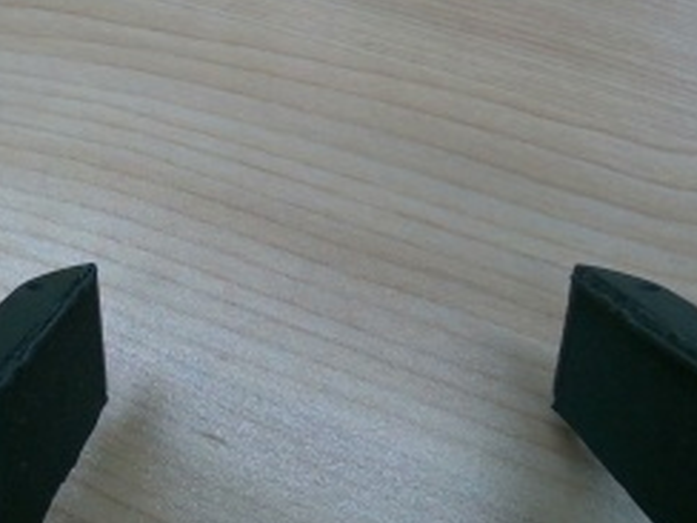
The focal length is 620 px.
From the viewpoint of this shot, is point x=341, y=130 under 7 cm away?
nope
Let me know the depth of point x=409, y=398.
roughly 11.1 cm
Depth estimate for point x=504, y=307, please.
roughly 12.2 cm
